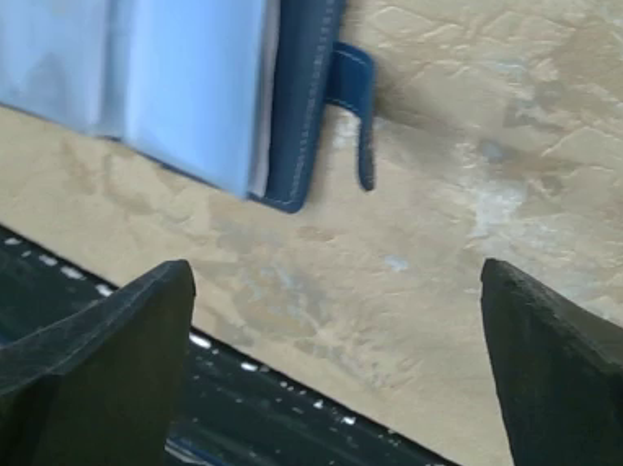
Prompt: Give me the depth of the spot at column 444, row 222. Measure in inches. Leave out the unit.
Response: 8.5

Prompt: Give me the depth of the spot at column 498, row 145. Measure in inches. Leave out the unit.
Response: 7.8

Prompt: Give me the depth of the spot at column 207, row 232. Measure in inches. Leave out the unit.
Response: 10.1

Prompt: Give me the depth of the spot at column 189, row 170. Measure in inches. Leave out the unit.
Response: 9.0

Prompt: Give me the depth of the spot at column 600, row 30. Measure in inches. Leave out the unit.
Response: 6.8

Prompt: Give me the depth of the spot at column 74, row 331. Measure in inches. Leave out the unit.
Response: 4.0

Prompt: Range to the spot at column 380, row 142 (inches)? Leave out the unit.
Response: 8.4

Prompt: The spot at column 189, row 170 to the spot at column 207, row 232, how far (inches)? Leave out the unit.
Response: 1.4

